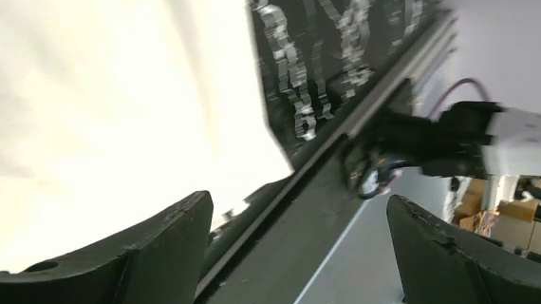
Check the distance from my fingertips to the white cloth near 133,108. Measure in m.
The fingertips are 0.128 m from the white cloth near 133,108.
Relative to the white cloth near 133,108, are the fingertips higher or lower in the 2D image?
In the 2D image, the fingertips appear lower than the white cloth near 133,108.
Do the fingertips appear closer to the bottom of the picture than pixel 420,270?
No.
